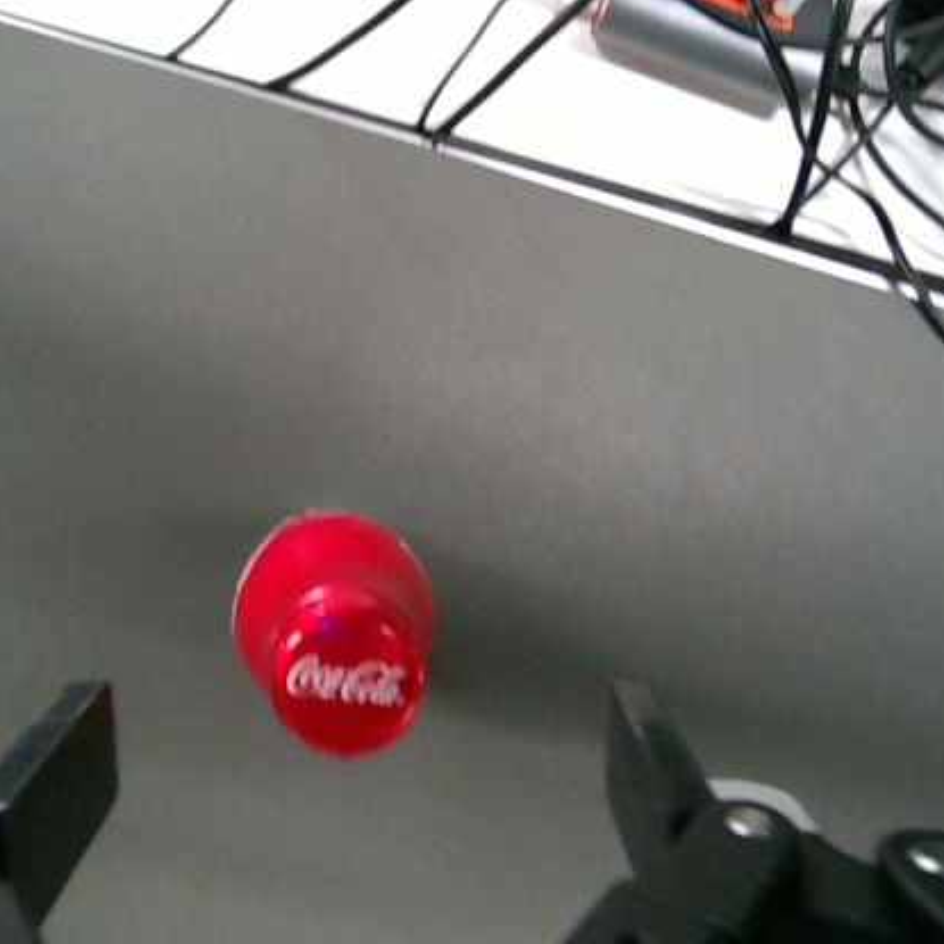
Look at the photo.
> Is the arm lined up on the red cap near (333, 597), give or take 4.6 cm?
Yes.
